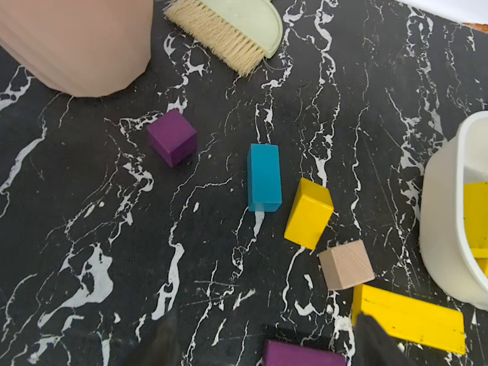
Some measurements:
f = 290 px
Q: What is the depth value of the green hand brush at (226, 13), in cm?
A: roughly 33.2 cm
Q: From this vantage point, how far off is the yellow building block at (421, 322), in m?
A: roughly 0.233 m
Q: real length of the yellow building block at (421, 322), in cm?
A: roughly 9.4 cm
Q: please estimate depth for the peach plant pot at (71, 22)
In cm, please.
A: roughly 18.6 cm
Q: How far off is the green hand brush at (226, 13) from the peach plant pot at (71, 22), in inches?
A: roughly 7.2 in
